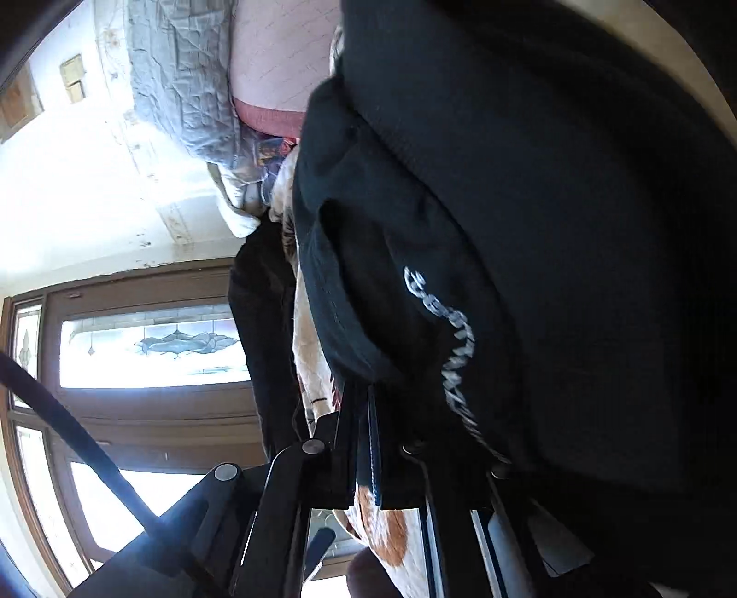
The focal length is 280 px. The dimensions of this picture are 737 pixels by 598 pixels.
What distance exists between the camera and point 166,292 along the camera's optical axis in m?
1.133

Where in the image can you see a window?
(148, 350)

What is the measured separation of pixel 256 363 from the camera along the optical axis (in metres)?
0.599

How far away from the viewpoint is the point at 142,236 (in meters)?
0.999

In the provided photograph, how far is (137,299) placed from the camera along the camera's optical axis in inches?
42.38

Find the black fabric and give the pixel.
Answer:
(530, 230)

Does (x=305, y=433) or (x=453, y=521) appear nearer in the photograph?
(x=453, y=521)

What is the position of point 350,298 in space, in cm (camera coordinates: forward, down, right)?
(10.0, -0.6, -0.5)

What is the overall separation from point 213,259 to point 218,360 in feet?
1.621

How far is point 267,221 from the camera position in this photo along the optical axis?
0.715 meters

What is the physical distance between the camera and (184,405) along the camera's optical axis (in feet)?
3.386

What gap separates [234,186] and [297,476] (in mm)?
660

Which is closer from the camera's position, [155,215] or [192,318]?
[155,215]

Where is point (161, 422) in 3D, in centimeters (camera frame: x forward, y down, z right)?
(97.5, 48.2, -91.9)

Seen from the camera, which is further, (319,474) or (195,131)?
(195,131)

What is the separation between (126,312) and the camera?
3.419 ft

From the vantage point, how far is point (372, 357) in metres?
0.103

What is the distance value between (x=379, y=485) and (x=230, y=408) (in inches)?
48.28

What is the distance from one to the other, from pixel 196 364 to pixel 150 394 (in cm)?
29.5
